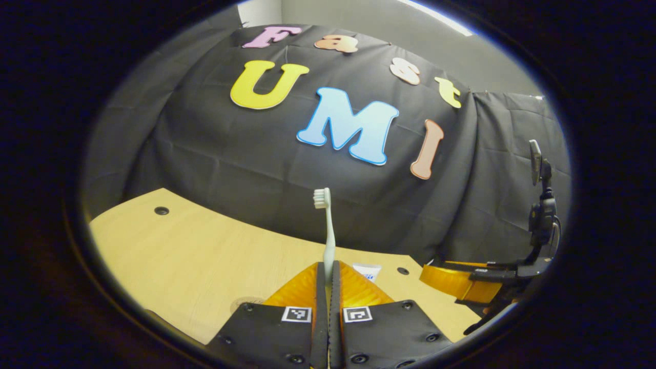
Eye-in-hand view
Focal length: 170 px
the point at column 245, row 212 observed depth: 0.667 m
farther one between the point at column 207, row 241 and the point at column 288, row 85: the point at column 288, row 85
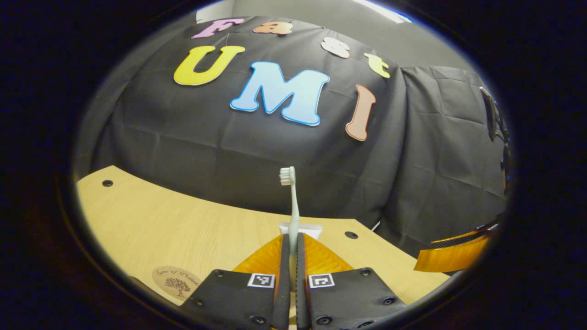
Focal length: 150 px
the point at column 397, row 129 observed depth: 0.774 m
farther one between the point at column 349, row 69 and the point at column 203, row 113: the point at column 349, row 69
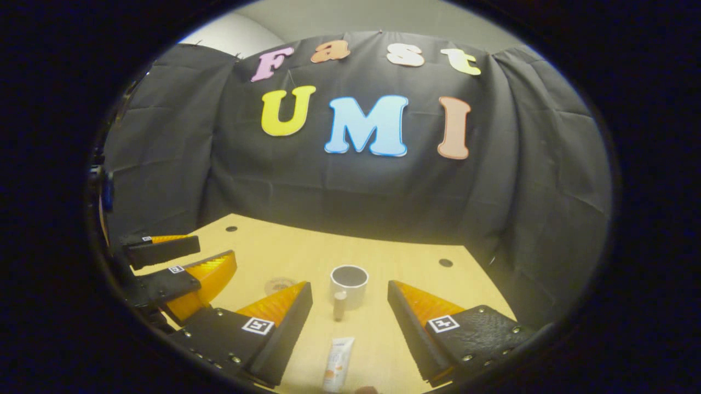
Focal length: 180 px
the point at column 459, row 138 observed depth: 0.568 m
farther one between the point at column 200, row 235 and the point at column 375, row 237: the point at column 375, row 237
